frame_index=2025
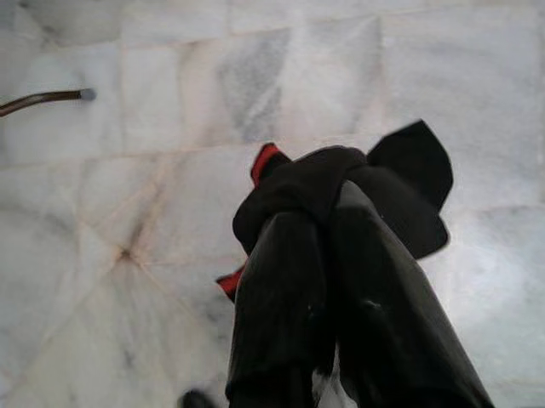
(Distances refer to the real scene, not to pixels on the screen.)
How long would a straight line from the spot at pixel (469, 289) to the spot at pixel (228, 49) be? Around 0.663 m.
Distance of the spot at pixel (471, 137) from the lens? Looks like 0.603 m.
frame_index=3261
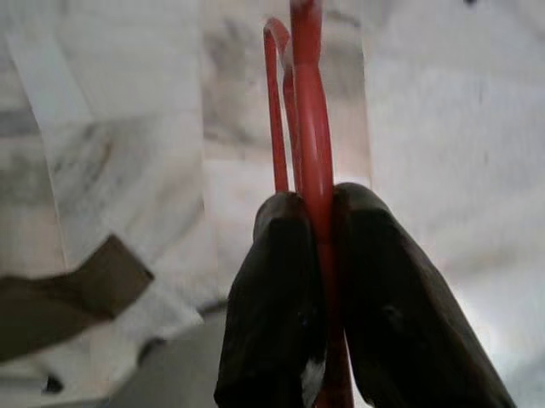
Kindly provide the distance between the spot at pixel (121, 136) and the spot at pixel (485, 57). The distance is about 0.718 m.
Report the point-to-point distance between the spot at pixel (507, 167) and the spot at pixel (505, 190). My estimate is 0.040 m.
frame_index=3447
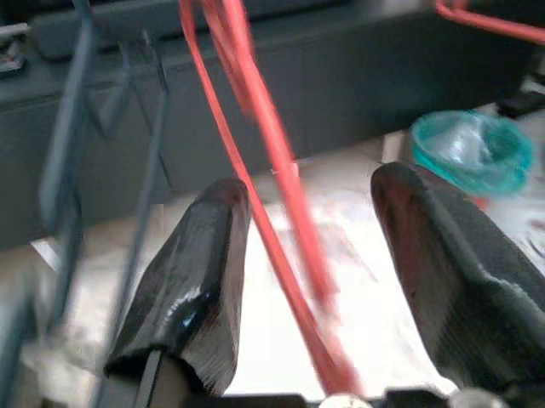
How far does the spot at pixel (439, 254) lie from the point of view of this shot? Approximately 0.065 m.
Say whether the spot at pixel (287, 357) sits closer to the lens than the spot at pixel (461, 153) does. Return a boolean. true
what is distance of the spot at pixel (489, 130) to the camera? About 0.890 m from the camera.
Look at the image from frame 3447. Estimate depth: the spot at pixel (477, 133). Close to 0.914 m.
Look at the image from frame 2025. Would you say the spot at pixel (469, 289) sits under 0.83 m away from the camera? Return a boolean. true
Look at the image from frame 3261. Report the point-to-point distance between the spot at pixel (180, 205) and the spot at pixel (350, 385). About 0.622 m, straight-line.
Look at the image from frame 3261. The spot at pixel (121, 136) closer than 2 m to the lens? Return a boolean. true
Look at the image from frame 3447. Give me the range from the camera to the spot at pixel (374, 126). The spot at pixel (374, 126) sits about 0.914 m away.
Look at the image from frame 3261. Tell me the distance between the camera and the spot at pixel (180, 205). 0.664 m.
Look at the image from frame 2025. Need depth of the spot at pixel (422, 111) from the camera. Its depth is about 0.628 m.
